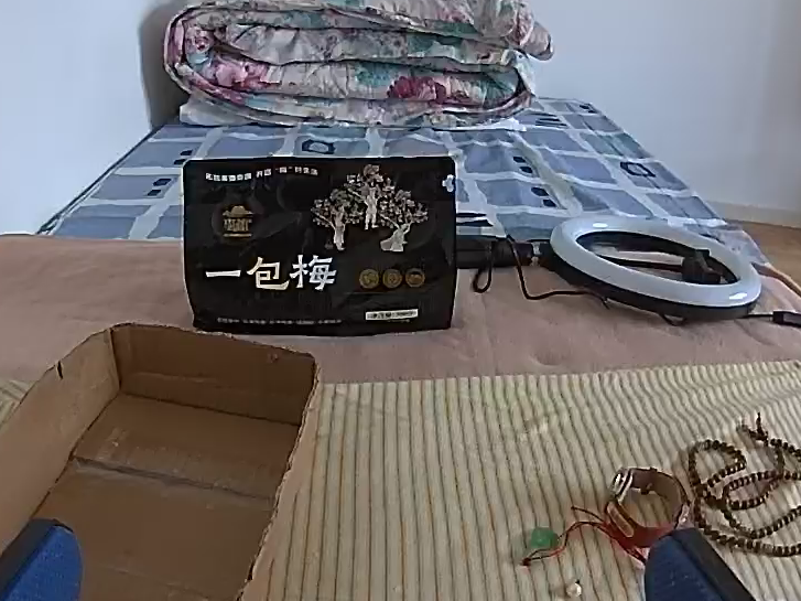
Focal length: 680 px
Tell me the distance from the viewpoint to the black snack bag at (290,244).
around 58.2 cm
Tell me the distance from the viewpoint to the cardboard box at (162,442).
around 45.4 cm
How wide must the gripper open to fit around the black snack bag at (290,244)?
around 15.4 cm
